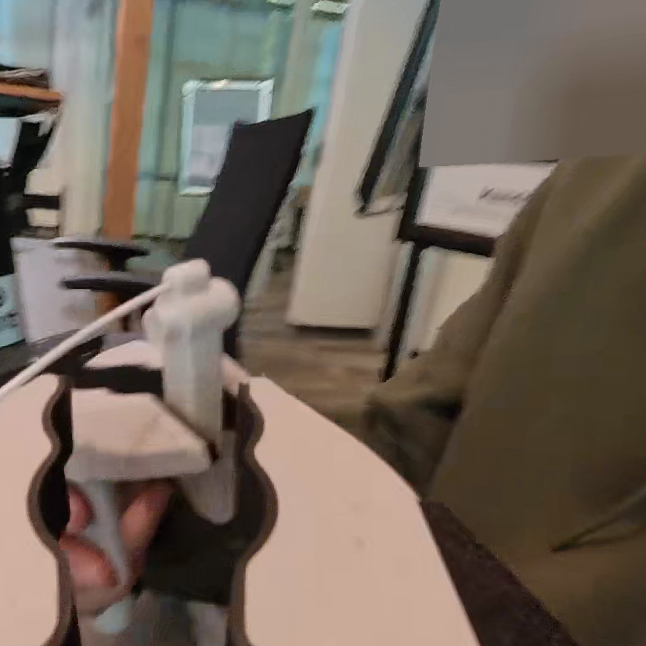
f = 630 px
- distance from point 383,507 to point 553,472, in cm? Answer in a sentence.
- A straight line from point 383,507 to point 553,472 would be 27.7 centimetres long.
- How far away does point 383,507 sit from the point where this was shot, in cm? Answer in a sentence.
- The distance from the camera to point 383,507 is 9.3 centimetres.
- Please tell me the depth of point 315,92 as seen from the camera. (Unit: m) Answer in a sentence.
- Point 315,92 has a depth from the camera of 5.362 metres.
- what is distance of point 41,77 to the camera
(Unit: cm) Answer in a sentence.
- Along the camera's viewing axis, point 41,77 is 272.9 centimetres out.
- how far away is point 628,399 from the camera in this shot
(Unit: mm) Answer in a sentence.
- From the viewpoint of this photo, point 628,399 is 337 millimetres away.
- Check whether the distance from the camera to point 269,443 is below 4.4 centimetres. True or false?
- false
